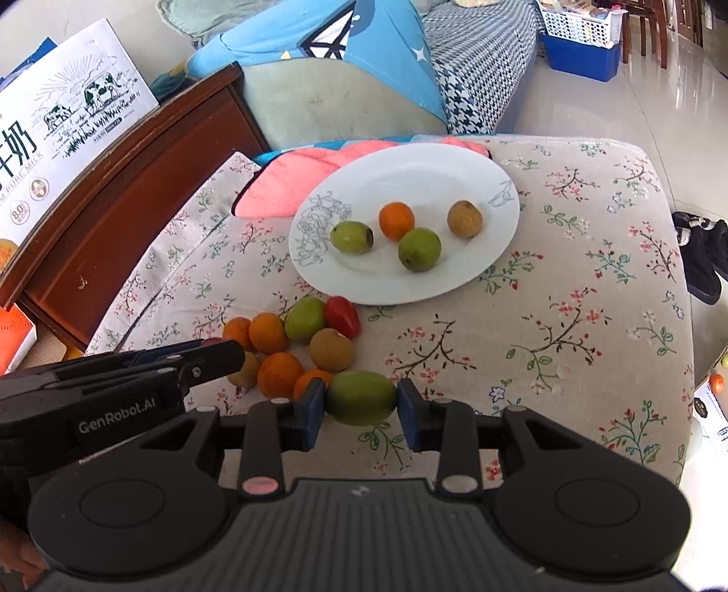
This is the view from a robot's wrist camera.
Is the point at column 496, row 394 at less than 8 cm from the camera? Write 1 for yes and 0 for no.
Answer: 0
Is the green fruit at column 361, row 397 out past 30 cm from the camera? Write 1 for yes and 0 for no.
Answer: 0
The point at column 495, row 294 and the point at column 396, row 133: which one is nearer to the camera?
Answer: point at column 495, row 294
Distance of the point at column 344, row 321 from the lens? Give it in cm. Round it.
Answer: 23
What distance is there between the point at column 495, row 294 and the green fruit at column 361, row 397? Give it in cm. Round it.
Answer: 14
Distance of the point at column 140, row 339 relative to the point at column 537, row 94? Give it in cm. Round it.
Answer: 152
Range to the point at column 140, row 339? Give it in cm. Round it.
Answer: 34
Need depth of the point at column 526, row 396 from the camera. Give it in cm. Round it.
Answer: 17
